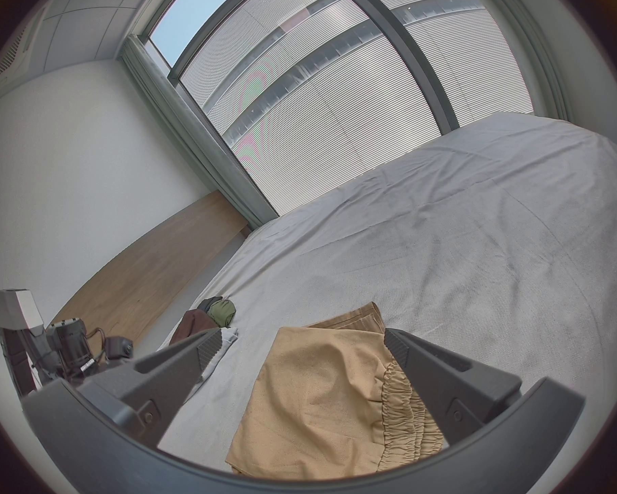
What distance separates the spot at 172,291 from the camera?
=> 80.6cm.
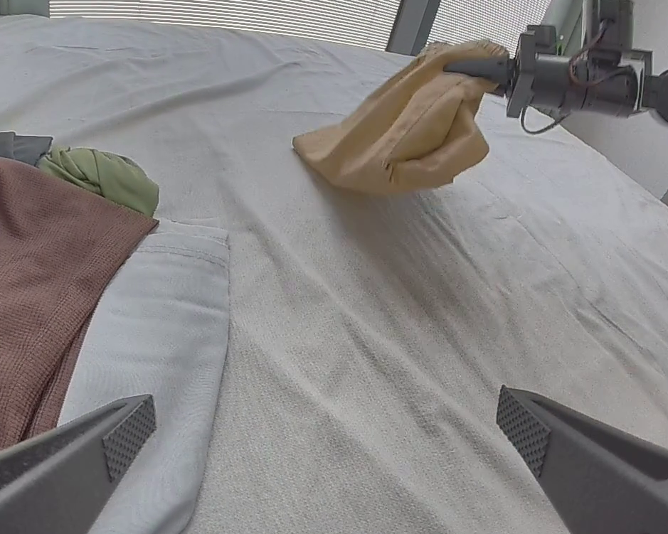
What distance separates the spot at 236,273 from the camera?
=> 32.3cm.
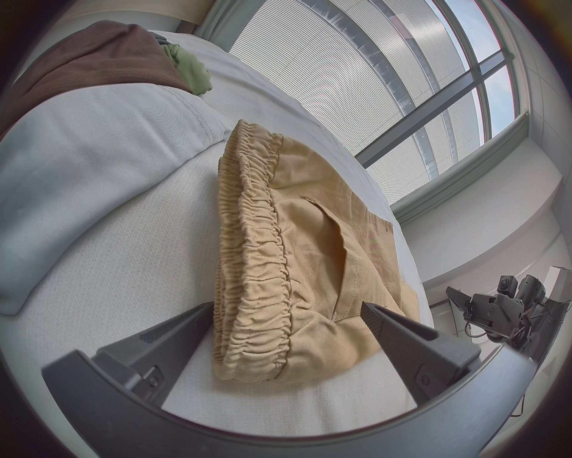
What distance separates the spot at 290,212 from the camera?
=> 10.8cm.
